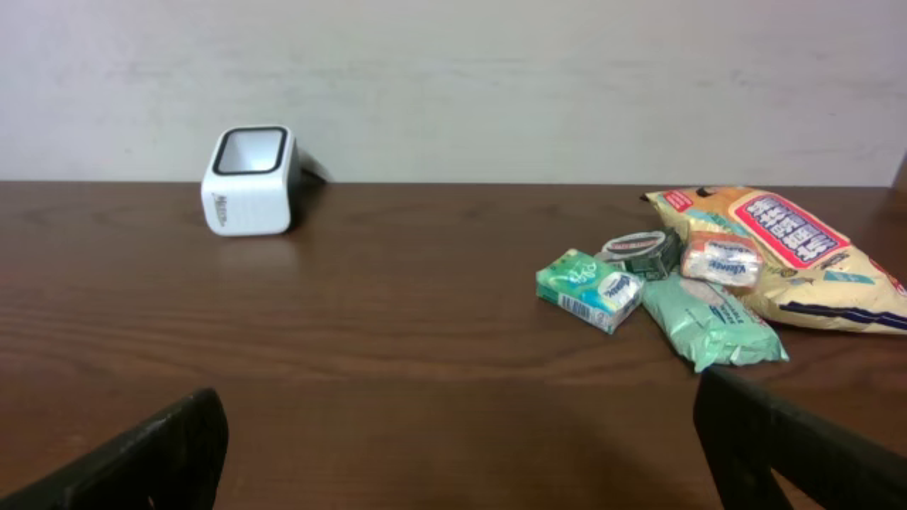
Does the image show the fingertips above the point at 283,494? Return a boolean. True.
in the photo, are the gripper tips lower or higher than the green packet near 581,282 In the photo, the gripper tips appear lower than the green packet near 581,282.
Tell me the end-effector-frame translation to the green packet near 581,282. Using the gripper's own axes, the move from the fingertips to the green packet near 581,282 is 10.6 cm to the right, 10.6 cm down and 26.0 cm forward.
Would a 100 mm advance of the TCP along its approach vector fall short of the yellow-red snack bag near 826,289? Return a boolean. True
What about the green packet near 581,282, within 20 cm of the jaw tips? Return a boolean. False
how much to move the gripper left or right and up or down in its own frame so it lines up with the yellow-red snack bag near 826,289 The gripper should go 27.0 cm to the right and 8.9 cm down.
